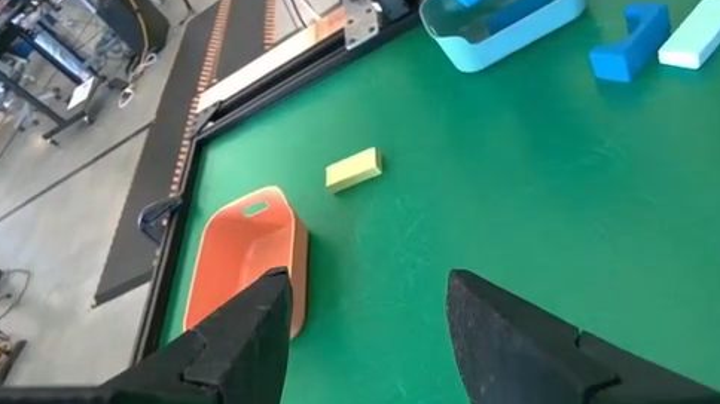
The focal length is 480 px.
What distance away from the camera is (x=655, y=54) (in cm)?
41.1

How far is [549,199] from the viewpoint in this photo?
38.0 centimetres

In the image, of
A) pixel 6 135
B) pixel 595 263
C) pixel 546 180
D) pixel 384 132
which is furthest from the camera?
pixel 6 135

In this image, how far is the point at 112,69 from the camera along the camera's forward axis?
445.9 centimetres

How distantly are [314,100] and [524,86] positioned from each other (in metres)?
0.291

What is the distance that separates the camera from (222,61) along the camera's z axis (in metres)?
3.390

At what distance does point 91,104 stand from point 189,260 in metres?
4.674

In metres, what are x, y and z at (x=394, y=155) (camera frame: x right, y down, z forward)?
(0.035, -0.049, 0.506)

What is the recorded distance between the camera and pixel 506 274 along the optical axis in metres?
0.363

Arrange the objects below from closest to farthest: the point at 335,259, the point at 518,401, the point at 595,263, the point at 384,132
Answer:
the point at 518,401
the point at 595,263
the point at 335,259
the point at 384,132

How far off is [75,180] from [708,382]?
13.641 feet

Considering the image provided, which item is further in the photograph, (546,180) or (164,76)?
(164,76)

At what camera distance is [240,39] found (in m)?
3.450

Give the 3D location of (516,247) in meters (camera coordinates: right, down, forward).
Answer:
(0.117, 0.034, 0.371)

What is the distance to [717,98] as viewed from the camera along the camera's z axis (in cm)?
36.0

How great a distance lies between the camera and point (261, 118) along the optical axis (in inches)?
28.05

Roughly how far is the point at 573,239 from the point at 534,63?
206 mm

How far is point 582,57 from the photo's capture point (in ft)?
1.480

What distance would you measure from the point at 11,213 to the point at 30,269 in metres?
1.215

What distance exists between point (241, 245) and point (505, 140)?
0.293 meters

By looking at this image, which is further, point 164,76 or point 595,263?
point 164,76

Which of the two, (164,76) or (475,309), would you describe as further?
(164,76)

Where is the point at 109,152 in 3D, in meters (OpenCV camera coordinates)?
(-1.936, -0.385, 3.577)
